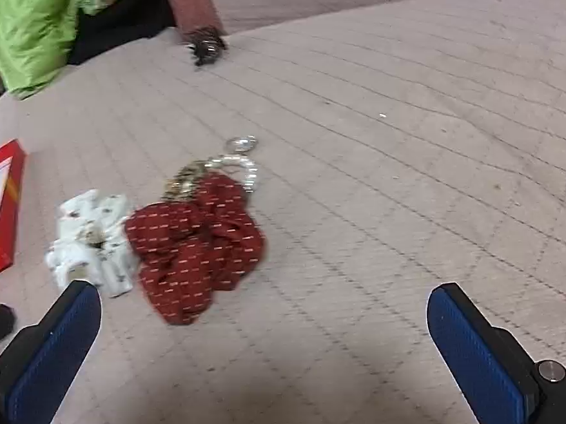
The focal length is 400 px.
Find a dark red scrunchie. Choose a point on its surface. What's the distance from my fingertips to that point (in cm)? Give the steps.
Where the fingertips would meet: at (267, 279), depth ≈ 12.9 cm
Dark red scrunchie: at (197, 247), depth ≈ 24.0 cm
Forward = object depth - fingertip depth = 24.0 - 12.9 = 11.1 cm
Right of the fingertips ≈ -4.2 cm
Down from the fingertips ≈ 1.1 cm
Straight-line distance = √(forward² + right² + down²) = √(11.1² + (-4.2)² + 1.1²) = 11.9 cm
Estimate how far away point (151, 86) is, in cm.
56.0
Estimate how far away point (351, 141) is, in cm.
33.1
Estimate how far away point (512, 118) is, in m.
0.288
